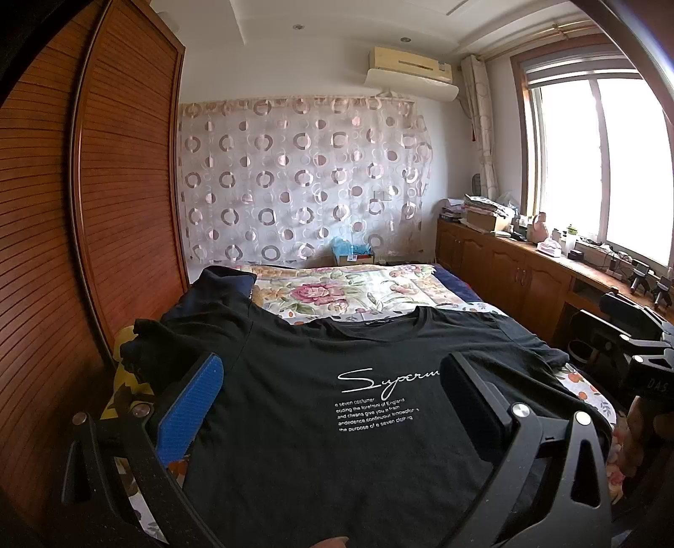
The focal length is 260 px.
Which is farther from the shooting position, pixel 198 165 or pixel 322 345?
pixel 198 165

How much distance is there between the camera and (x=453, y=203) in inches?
81.83

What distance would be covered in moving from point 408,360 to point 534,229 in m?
1.711

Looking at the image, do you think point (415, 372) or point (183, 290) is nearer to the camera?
point (415, 372)

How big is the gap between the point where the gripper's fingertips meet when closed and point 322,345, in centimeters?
27.2

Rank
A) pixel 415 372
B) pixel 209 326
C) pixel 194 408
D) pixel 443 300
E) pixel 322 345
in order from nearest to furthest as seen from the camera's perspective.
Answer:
pixel 194 408 < pixel 209 326 < pixel 415 372 < pixel 322 345 < pixel 443 300

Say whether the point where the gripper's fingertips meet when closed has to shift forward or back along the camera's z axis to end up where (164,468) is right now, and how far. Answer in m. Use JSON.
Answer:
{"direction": "back", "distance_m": 0.086}

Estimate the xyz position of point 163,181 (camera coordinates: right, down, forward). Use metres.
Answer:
(-0.758, -0.465, 0.943)

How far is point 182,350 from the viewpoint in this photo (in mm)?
263

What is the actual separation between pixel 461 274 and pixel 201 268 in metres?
2.200

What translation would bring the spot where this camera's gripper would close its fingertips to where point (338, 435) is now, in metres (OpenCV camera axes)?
(0.009, 0.130, 0.121)

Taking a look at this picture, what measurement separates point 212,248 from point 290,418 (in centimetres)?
205.6

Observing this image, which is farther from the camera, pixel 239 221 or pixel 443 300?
pixel 239 221

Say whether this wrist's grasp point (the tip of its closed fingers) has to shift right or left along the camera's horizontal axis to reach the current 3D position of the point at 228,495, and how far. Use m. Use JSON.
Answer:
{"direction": "left", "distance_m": 0.093}

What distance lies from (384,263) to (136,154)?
1.924 meters

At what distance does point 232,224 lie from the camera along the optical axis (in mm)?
1996

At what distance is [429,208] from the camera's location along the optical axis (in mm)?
2193

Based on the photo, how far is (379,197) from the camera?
2.096 meters

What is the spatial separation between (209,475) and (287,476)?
7.8 centimetres

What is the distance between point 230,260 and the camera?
6.878 ft

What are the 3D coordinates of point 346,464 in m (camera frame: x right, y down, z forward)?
(0.016, 0.179, 0.214)

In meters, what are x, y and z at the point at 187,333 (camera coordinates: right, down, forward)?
(-0.187, 0.065, 0.303)

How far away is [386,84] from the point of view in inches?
66.45

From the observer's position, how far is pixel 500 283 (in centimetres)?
151.6

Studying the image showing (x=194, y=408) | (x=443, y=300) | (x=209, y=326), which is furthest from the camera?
(x=443, y=300)

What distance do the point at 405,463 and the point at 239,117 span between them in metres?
2.275

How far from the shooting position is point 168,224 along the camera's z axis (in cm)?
102.9
